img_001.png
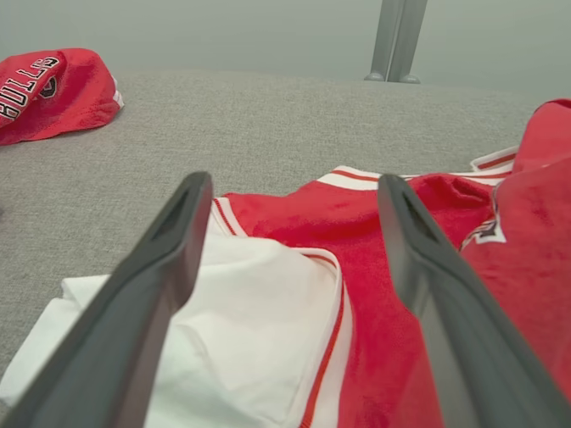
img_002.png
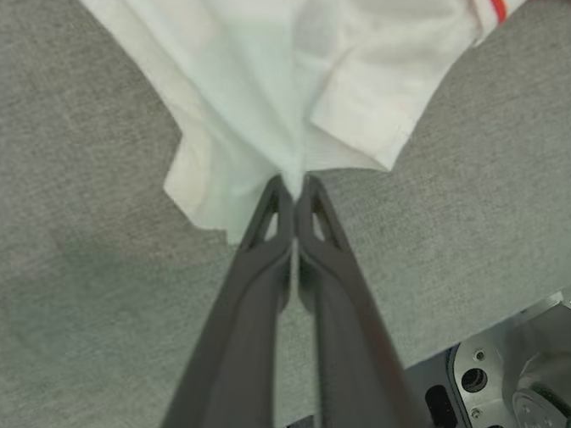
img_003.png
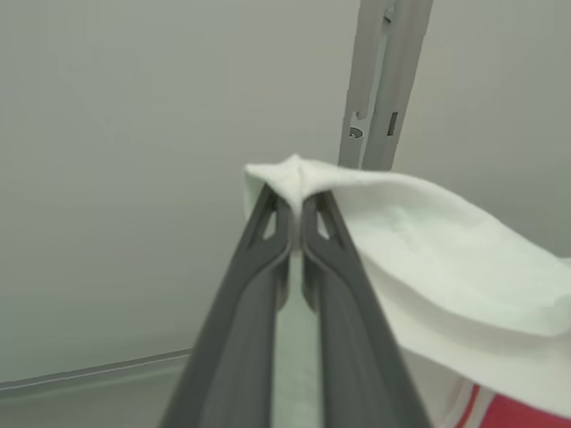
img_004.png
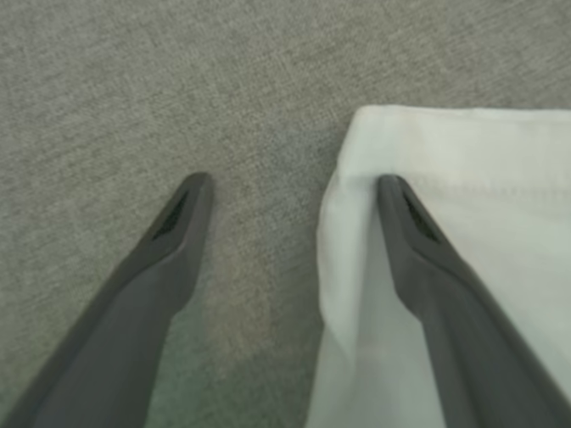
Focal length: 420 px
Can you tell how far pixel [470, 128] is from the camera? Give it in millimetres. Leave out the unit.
102

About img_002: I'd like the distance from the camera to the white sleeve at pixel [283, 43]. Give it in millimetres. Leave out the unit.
104

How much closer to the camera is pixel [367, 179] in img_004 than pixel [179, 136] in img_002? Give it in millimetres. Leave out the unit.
26

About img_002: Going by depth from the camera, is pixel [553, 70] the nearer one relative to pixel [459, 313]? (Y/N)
Y

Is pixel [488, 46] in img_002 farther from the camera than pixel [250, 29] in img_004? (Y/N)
Y

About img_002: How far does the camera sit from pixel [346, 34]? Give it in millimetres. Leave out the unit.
113

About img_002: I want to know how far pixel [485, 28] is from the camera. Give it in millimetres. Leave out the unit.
107

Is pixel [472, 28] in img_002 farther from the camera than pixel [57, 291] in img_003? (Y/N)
N

